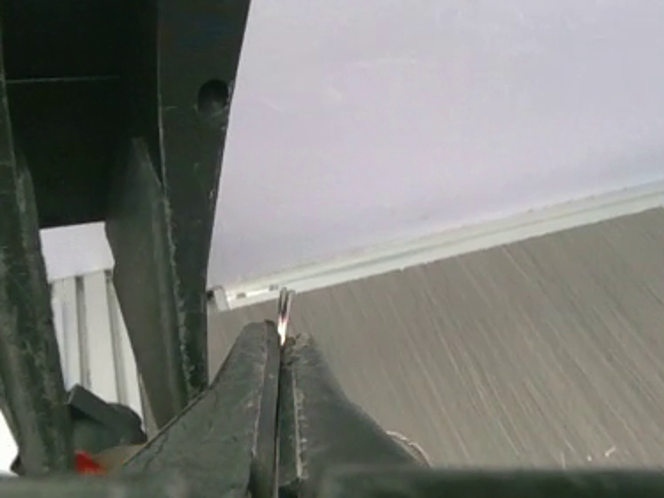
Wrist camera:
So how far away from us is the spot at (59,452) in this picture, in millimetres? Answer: 151 millimetres.
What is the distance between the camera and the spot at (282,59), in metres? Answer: 0.669 metres.
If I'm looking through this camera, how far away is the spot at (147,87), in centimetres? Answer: 16.0 centimetres.
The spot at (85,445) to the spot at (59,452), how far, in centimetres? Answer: 31.3 centimetres.
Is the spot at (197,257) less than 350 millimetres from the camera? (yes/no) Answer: Yes.
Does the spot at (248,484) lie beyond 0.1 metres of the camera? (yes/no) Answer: No.
